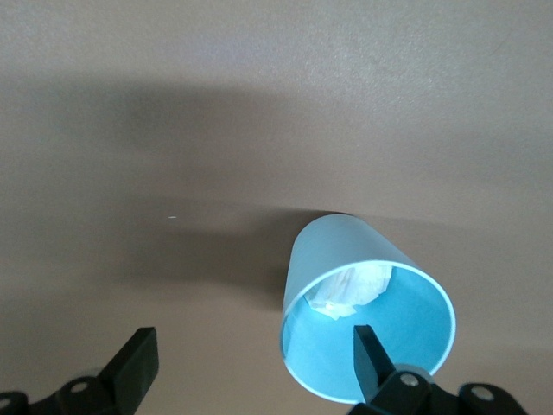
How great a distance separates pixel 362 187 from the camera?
7.93 inches

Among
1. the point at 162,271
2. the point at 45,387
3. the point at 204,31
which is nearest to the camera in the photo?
the point at 204,31

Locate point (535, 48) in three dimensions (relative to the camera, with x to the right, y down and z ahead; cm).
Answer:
(13.7, -8.5, 17.7)

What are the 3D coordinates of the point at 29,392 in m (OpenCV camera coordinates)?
(-0.189, 0.139, 0.252)

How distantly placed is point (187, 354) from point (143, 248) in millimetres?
89

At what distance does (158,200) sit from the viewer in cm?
20.2

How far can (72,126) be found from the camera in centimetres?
18.6

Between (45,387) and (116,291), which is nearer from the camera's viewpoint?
(116,291)

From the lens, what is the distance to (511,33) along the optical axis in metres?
0.174

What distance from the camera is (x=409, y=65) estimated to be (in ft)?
0.585

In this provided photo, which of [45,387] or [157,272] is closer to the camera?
[157,272]

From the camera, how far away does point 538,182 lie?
20.2 centimetres

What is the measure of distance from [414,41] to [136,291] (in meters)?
0.226

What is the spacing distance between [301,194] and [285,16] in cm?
9.6

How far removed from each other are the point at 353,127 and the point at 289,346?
0.399 feet

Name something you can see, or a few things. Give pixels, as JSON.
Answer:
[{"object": "paler cup", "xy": [367, 320]}]

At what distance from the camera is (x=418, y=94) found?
0.184 m

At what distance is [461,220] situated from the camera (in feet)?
0.689
